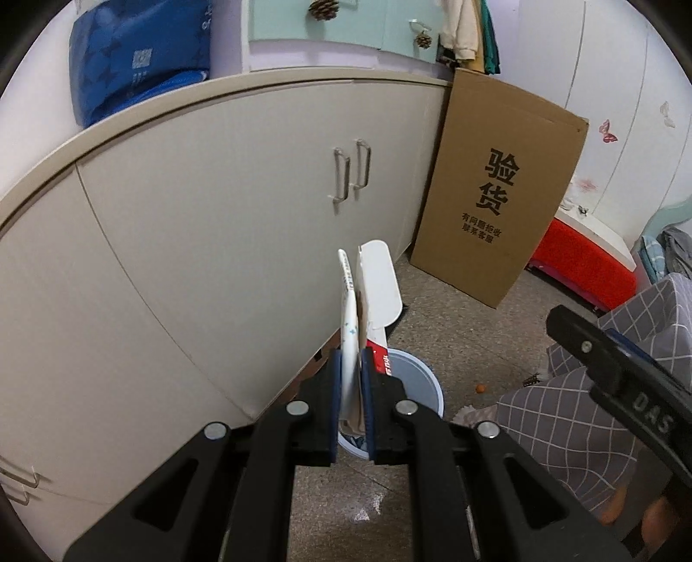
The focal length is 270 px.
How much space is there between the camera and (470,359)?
33.19 inches

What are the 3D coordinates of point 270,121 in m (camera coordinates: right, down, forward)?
(-0.089, -0.192, 0.252)

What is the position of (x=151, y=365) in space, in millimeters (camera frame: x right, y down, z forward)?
(-248, 96, 260)

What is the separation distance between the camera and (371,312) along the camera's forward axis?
0.413 ft

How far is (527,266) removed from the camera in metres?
1.190

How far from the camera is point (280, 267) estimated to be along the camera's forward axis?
0.420 m

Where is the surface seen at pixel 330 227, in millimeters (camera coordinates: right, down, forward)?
(-32, -115, 492)

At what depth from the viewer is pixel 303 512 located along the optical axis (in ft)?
1.673

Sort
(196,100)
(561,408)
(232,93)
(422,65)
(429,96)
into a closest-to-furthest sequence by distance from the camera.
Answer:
1. (196,100)
2. (232,93)
3. (561,408)
4. (429,96)
5. (422,65)

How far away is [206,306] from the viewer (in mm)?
311

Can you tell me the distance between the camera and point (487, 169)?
694mm

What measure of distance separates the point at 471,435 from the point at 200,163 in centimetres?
28.6

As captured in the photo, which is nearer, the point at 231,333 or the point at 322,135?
the point at 322,135

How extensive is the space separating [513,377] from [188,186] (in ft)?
3.418

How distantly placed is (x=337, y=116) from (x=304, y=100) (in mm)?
81

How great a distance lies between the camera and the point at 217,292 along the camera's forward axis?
0.321m

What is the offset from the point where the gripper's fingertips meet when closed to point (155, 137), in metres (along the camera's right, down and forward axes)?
(-0.164, -0.164, 0.023)

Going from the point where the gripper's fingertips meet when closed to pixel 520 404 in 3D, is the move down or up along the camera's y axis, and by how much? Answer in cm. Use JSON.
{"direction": "down", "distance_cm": 14.1}

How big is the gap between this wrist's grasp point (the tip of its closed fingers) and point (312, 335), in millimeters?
557

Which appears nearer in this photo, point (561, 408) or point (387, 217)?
point (561, 408)

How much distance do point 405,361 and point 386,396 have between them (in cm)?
51.0

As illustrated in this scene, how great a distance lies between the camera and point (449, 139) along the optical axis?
70.4cm

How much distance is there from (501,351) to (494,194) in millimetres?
568

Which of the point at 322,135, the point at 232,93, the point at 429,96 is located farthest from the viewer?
the point at 429,96

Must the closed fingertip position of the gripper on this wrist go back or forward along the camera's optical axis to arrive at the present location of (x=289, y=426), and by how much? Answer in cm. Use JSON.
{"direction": "back", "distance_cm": 6.4}

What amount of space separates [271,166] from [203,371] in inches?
12.42
